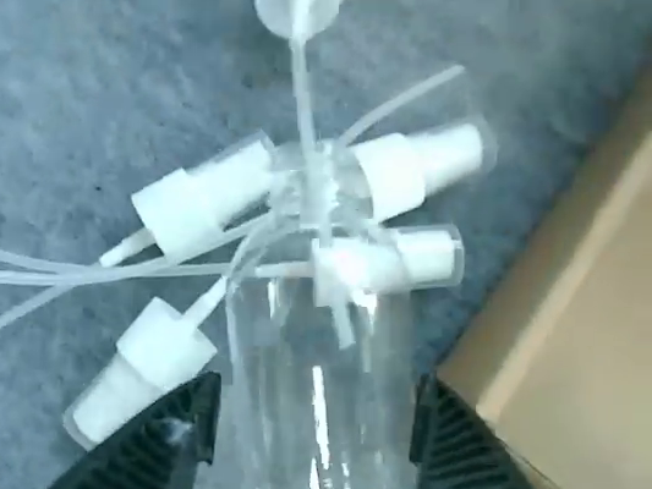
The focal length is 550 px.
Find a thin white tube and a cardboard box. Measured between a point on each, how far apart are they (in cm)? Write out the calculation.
Thin white tube: pixel (429, 84), depth ~ 17.2 cm
Cardboard box: pixel (552, 363), depth ~ 16.4 cm
Gap across the image ~ 9.2 cm
Depth gap = 17.2 - 16.4 = 0.8 cm
Total distance = sqrt(gap across the image**2 + depth gap**2) = sqrt(9.2**2 + 0.8**2) = 9.2 cm
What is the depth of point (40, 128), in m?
0.167
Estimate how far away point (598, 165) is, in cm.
15.1
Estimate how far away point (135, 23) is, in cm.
17.1
